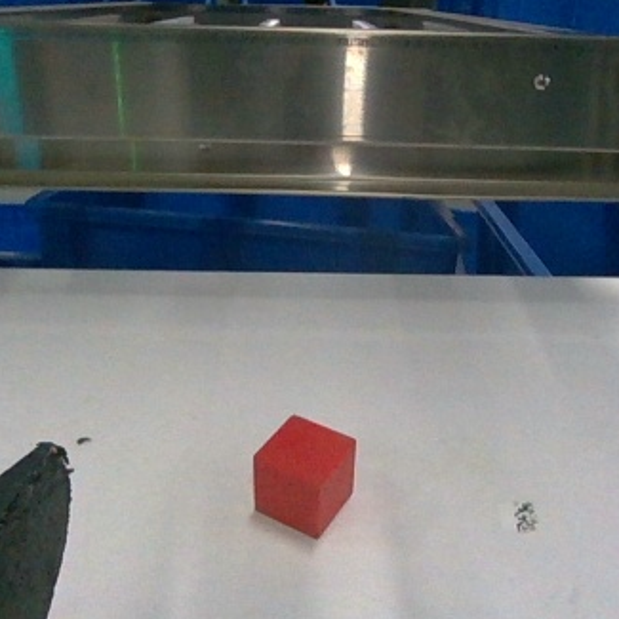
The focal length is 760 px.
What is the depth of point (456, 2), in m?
1.094
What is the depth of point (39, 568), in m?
0.089
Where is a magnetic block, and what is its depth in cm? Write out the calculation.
Location: (305, 477)
Opposite edges: (280, 523), (325, 426)
Apparent size = √((325 - 280)² + (523 - 426)²) = 107 px
Real size ≈ 4.8 cm
Distance from the camera = focal length × real size / apparent size = 760 × 4.8 / 107 = 34.1 cm
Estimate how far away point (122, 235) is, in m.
0.826
